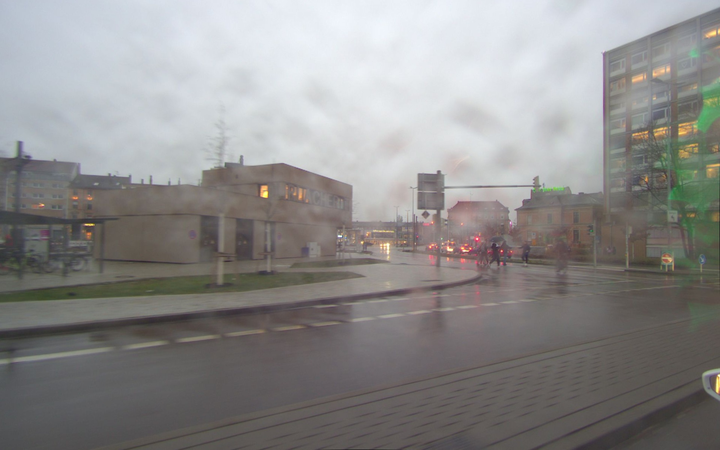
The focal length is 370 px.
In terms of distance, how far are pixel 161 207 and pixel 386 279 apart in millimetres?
16367

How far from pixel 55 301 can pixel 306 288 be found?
580 centimetres

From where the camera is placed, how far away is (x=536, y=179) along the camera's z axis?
27.1 metres

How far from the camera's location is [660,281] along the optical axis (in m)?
22.9

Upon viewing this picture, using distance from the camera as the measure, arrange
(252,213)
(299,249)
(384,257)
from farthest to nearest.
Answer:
(299,249) → (384,257) → (252,213)

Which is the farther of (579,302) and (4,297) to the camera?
(4,297)

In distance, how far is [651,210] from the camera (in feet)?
81.1

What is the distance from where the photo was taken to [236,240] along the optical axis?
26041mm

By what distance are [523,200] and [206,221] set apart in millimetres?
49622

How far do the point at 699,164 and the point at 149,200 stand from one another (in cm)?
2579

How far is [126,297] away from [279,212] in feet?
69.0

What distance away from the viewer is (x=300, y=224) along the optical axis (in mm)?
32591

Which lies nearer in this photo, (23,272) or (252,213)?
(23,272)

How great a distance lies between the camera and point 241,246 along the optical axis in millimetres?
26660

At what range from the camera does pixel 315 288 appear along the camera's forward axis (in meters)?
10.7

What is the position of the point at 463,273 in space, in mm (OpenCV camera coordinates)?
(4401, 1912, 16105)

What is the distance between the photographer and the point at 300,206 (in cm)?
3267

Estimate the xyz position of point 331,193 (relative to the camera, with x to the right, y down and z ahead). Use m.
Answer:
(-3.26, -3.36, 38.03)

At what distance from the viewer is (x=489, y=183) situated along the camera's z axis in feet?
84.8

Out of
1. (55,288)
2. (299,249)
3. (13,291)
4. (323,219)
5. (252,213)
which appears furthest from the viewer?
(323,219)

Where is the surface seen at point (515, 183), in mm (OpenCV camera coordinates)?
(10852, -3054, 26289)

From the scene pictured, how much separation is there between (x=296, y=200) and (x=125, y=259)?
13.4m
